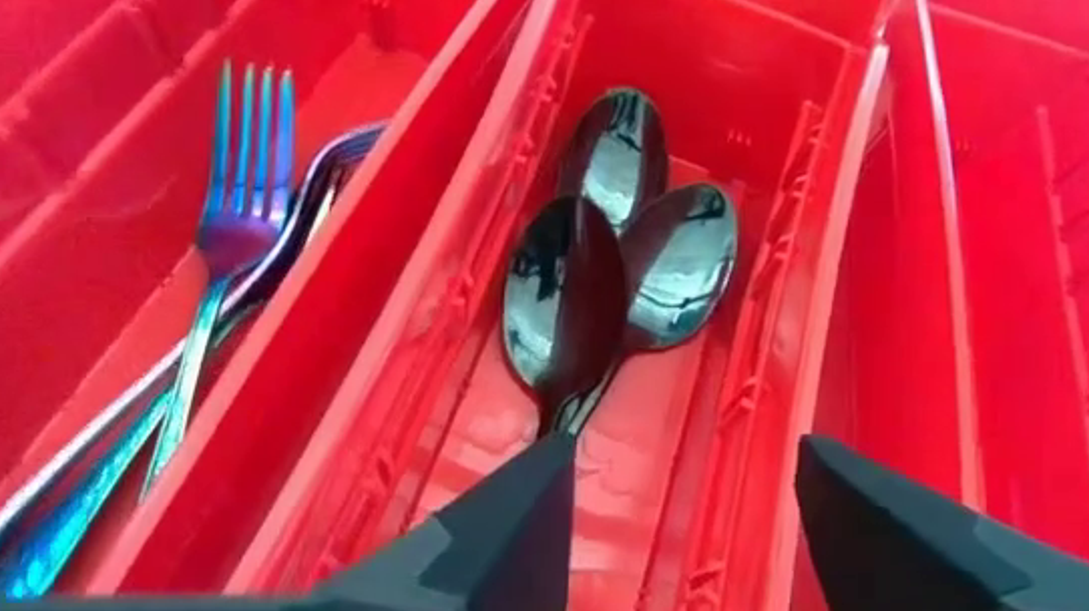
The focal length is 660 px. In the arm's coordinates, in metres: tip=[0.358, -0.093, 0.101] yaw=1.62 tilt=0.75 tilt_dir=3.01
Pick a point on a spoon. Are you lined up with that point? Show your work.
Spoon: at (563, 286)
Going straight down, the gripper lands at: (605, 534)
Gap right in the picture ≈ -0.020 m
Gap up in the picture ≈ 0.071 m
Picture right, in the arm's axes = (cos(yaw), sin(yaw)) = (cos(1.62), sin(1.62)) = (-0.049, 0.999)
Picture up, in the arm's axes = (-sin(yaw), cos(yaw)) = (-0.999, -0.049)
Move = gap right * picture right + gap up * picture up = -0.020 * (-0.049, 0.999) + 0.071 * (-0.999, -0.049) = (-0.070, -0.023) m
New position = tip + move = (0.358, -0.093) + (-0.070, -0.023) = (0.288, -0.116) m
Distance to move = sqrt((-0.070)^2 + (-0.023)^2) = 0.074 m
Lined up (within 0.02 m)? 0.074 >= 0.02, so no
